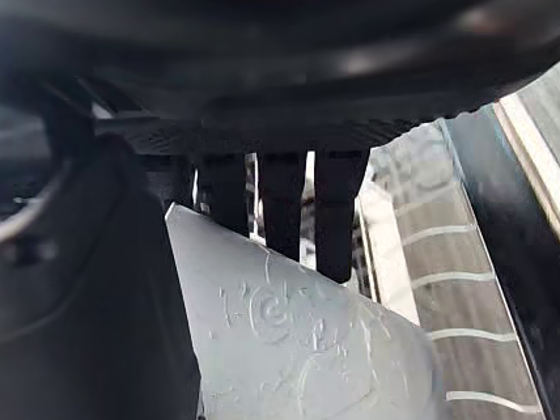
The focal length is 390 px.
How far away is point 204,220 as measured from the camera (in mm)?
123

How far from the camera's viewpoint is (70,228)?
48 mm

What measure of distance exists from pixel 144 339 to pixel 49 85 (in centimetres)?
3.9

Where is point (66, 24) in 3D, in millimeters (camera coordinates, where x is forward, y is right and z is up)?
(46, -26, 22)

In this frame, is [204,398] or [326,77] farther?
[204,398]

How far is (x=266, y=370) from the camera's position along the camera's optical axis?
0.345 ft

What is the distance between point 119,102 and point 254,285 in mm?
68

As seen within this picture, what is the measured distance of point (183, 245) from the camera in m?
0.109

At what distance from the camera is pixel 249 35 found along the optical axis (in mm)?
51

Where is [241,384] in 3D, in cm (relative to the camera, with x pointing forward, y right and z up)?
(10.2, -1.0, -4.4)

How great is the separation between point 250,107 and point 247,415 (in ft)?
0.261

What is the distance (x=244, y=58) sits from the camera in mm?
53

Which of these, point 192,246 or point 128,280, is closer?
point 128,280

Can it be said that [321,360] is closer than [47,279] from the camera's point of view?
No

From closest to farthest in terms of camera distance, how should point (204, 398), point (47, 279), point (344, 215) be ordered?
point (47, 279) → point (204, 398) → point (344, 215)

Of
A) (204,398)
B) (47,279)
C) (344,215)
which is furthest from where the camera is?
(344,215)

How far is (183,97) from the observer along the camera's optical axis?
0.060 metres

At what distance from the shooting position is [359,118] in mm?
68

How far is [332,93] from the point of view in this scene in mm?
60

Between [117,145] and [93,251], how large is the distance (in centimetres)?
1.5

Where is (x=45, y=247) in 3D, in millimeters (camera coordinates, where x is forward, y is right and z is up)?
(46, -28, -4)

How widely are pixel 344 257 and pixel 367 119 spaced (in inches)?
3.68

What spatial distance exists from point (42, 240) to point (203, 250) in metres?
0.068
